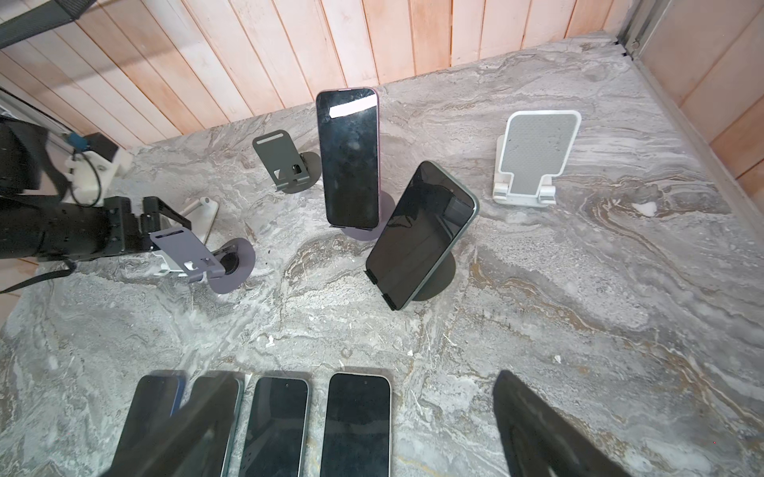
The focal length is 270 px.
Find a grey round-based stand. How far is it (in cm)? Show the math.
Pixel: (441, 279)
Opposite edges: (423, 300), (455, 261)
Size in the image = √((455 - 423)² + (300 - 261)²) = 50 px
Real size ≈ 6.0 cm
Depth = focal length · real size / size in the image = 270 · 6.0 / 50 = 32.4 cm
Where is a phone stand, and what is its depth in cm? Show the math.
Pixel: (534, 144)
Opposite edges: (531, 206), (540, 111)
Size in the image = √((540 - 531)² + (206 - 111)²) = 95 px
Real size ≈ 10.5 cm
Depth = focal length · real size / size in the image = 270 · 10.5 / 95 = 29.8 cm
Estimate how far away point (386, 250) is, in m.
0.30
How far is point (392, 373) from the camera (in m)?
0.29
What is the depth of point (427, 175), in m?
0.25
